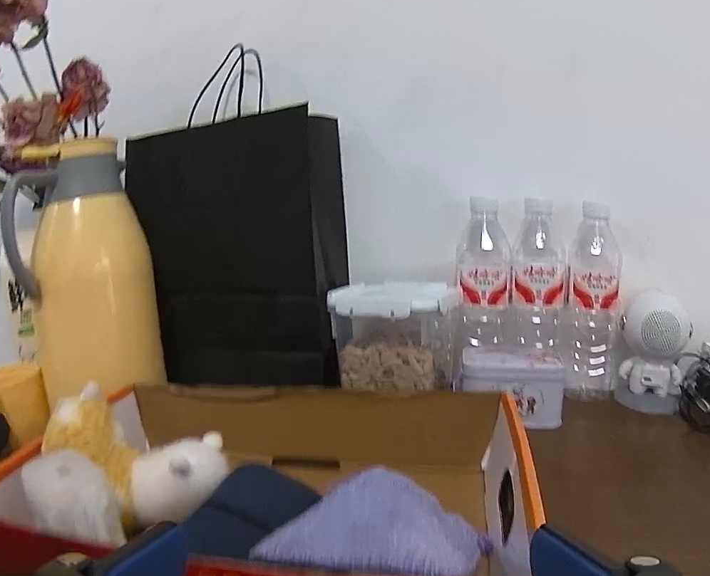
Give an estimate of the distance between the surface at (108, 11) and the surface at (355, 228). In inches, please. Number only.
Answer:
21
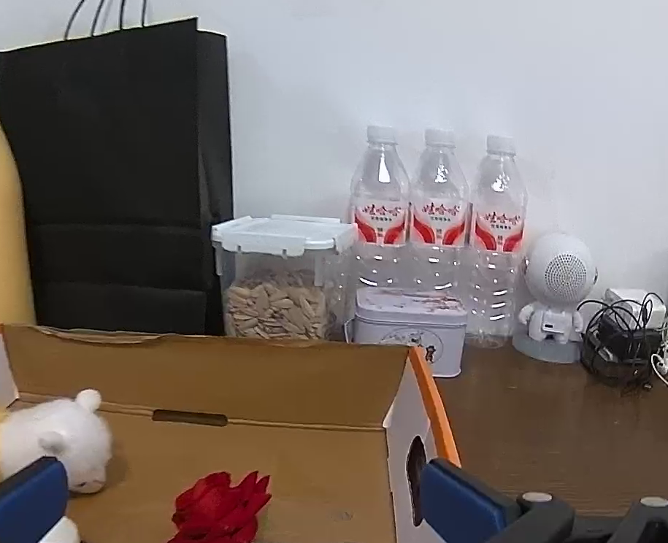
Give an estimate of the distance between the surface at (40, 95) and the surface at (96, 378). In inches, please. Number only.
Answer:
13
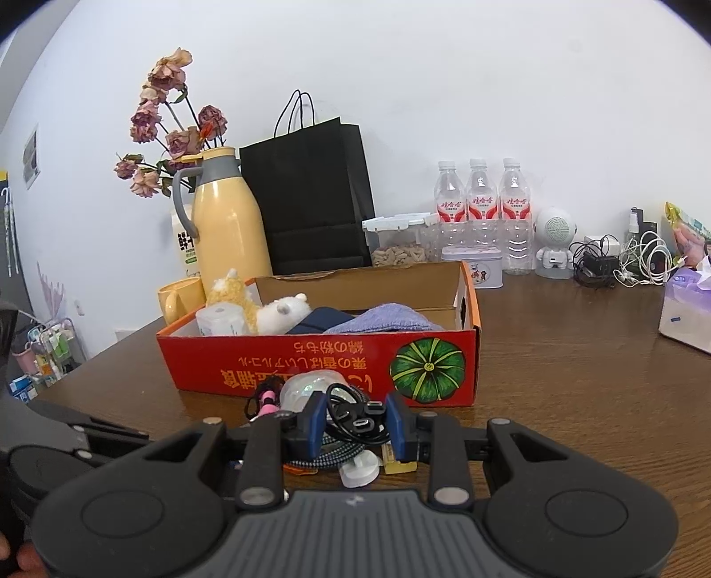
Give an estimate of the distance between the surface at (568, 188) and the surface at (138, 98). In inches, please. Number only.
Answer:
50
